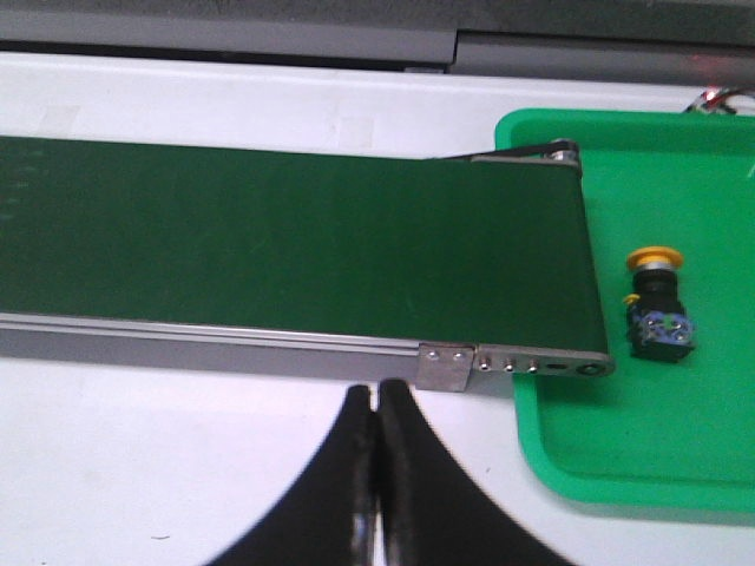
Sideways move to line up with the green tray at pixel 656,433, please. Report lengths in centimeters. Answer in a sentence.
The lateral shift required before the jaws line up with the green tray at pixel 656,433 is 17.8 centimeters right.
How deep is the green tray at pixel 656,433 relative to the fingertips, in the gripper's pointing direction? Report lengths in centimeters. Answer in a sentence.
The remaining forward travel before the fingers are even with the green tray at pixel 656,433 is 22.0 centimeters.
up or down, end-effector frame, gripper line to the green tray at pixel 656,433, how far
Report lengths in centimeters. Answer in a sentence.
Seen from the wrist camera, the green tray at pixel 656,433 sits off the gripper axis vertically, at 16.1 centimeters down.
